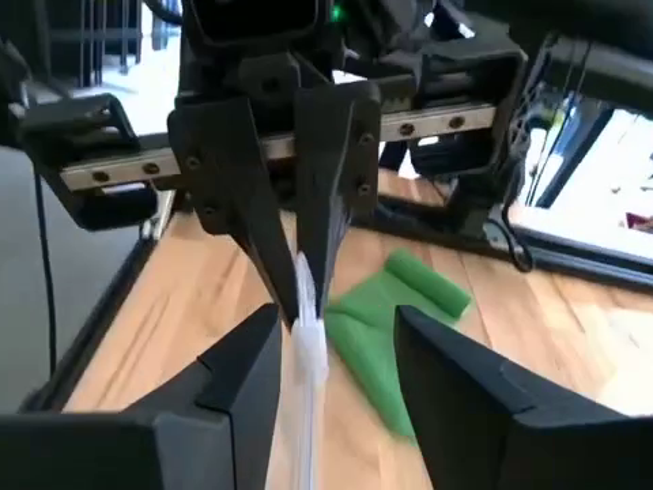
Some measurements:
Which is at less depth: the spot at (95, 22) or the spot at (327, 33)?
spot at (327, 33)
Depth reading at the spot at (434, 327) (millimetres)? Just the number.
92
Which is nearer in depth, the spot at (285, 251) or the spot at (358, 291)?
spot at (285, 251)
How far off is the spot at (498, 173) from whoever took this picture (millimetres)? Just the number.
531
Report the point-to-point distance between the spot at (358, 291) and the spot at (285, 251). Use millimetres. Just the number.
343
how far between the spot at (567, 184) and the spot at (434, 327)
Use millimetres. Just the number.
2743
